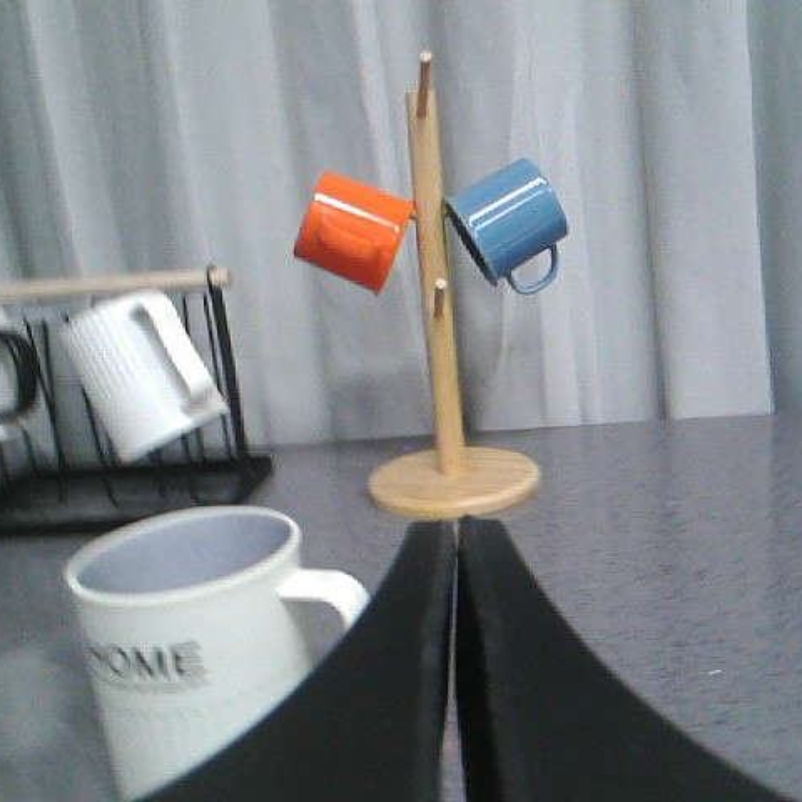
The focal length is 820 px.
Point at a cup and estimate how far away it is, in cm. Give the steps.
Location: (508, 218)
Edge pixels: (472, 255), (560, 208)
Size in pixels = √((560 − 472)² + (255 − 208)²) = 100 px
Real size ≈ 7.2 cm
Depth = focal length × real size ÷ size in pixels = 820 × 7.2 ÷ 100 = 59.0 cm
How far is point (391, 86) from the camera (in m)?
0.741
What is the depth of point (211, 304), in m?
0.658
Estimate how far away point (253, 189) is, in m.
0.786
